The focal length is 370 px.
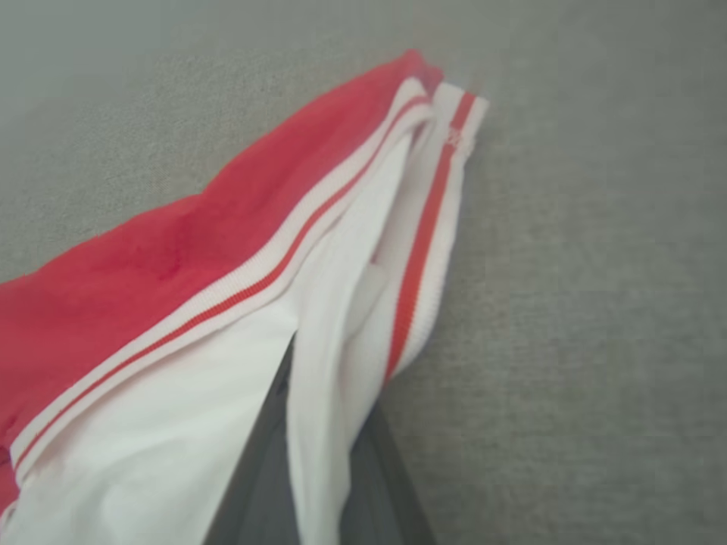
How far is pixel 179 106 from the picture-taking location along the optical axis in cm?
17.1

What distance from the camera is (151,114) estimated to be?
0.576ft

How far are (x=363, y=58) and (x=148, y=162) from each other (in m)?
0.10

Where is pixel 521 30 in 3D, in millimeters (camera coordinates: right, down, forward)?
(54, -83, 132)

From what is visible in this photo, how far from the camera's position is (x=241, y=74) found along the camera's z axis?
0.17 m

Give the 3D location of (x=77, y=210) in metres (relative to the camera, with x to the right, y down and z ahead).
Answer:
(-0.134, -0.029, 0.156)

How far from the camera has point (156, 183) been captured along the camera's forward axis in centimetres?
14.9

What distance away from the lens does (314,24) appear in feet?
0.56

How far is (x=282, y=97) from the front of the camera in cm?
15.1

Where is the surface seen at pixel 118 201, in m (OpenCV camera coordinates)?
(-0.109, -0.032, 0.151)

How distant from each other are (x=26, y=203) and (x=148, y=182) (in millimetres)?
93

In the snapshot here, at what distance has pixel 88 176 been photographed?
0.549ft

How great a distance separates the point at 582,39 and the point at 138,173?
176 mm

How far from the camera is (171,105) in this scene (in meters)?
0.17

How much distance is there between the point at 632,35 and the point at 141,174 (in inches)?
7.32

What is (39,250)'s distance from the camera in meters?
0.15
